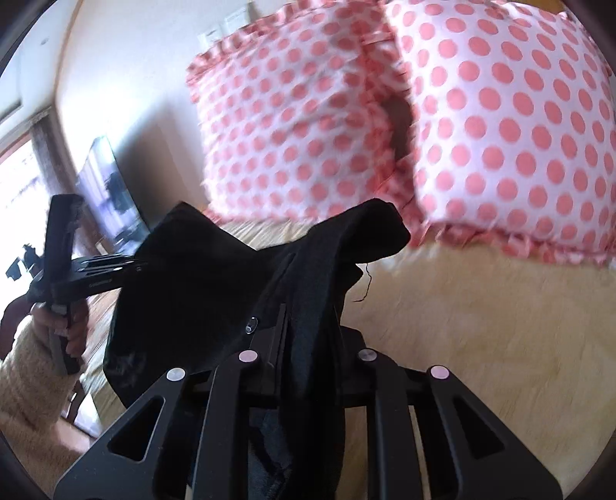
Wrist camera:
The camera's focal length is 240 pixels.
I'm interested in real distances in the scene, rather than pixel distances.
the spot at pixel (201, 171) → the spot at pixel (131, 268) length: 60.3 cm
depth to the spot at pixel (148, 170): 84.0 cm
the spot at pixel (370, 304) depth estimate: 24.1 cm
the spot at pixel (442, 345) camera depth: 17.4 cm
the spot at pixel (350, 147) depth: 33.3 cm
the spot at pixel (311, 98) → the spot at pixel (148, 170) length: 88.3 cm
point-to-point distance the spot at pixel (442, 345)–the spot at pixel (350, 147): 29.3 cm
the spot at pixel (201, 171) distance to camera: 70.1 cm
